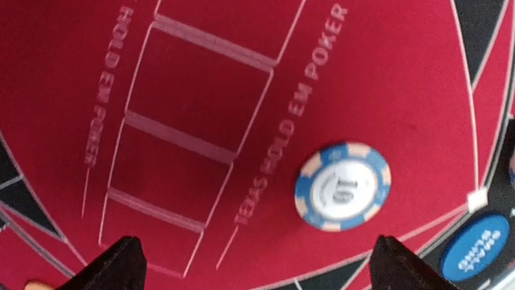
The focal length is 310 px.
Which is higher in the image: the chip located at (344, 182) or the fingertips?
the chip located at (344, 182)
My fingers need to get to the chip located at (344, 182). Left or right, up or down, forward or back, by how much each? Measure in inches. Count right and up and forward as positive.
(+1.3, +0.4, +1.1)
